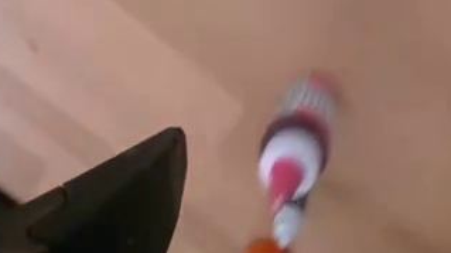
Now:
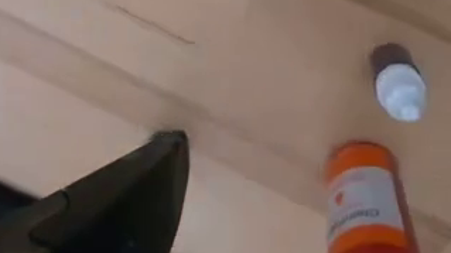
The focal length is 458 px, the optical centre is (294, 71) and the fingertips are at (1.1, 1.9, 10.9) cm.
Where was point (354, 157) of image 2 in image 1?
[261, 250]
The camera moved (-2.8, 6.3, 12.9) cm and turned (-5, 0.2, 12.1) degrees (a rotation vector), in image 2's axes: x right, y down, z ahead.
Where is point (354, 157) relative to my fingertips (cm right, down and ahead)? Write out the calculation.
Same point in image 1: (261, 250)
Lens distortion: small
With the camera's turn undone = (261, 250) rotated by (5, -0.2, -12.1) degrees = (293, 209)
Disparity in x = 293 - 354 = -61 px
Pixels from centre = 293 - 294 = -1 px
Depth = (focal length * move right - pixels from centre * move ahead) / disparity = (458 * (-2.8) - (-1) * 12.9) / (-61) = (-1282.4 - (-12.9)) / (-61) = -1269.5 / (-61) = 20.8 cm
Right of the camera = (x - centre x) * depth / focal length = (354 - 294) * 20.8 / 458 = 2.7 cm
Down from the camera = (y - centre y) * depth / focal length = (157 - 71) * 20.8 / 458 = 3.9 cm
Offset = (right, down, depth) - fingertips = (2.7, 3.9, 20.8) - (1.1, 1.9, 10.9) = (1.6, 2.0, 9.9) cm
Between the fingers? no
